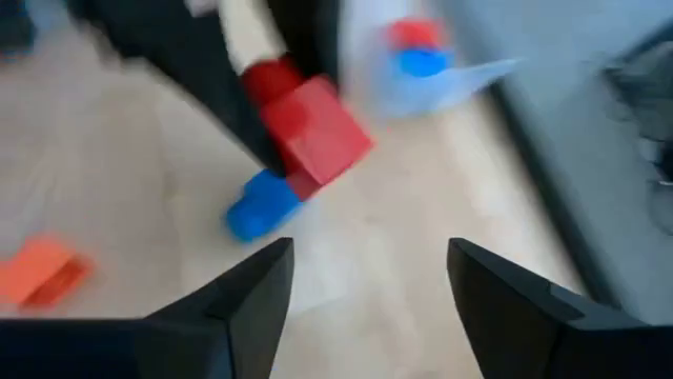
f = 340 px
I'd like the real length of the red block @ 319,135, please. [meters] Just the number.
0.06
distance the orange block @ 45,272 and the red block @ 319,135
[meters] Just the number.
0.15
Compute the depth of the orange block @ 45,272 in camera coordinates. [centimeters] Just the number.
17
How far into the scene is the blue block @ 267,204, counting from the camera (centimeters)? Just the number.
21
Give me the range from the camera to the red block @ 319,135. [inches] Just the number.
5
